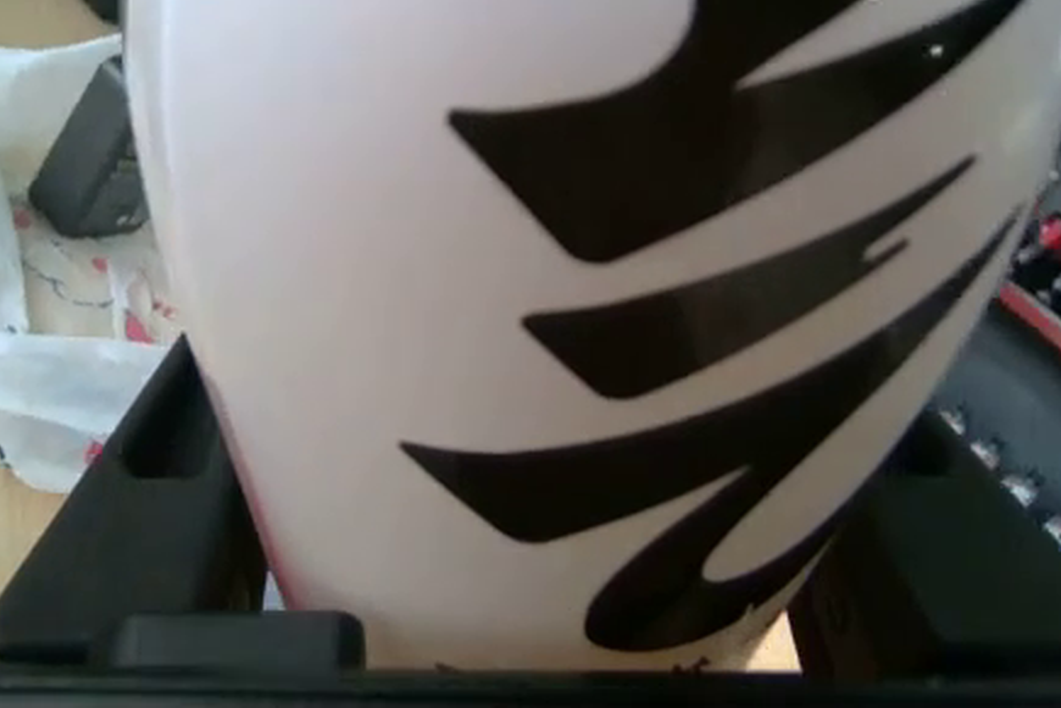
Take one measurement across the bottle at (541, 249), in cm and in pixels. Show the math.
Physical size ≈ 6.5 cm
Edges: (162, 249), (1015, 249)
Size in the image = 1015 − 162 = 853 px
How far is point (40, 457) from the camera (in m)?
0.311
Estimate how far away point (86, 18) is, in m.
0.691
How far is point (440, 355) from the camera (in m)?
0.057
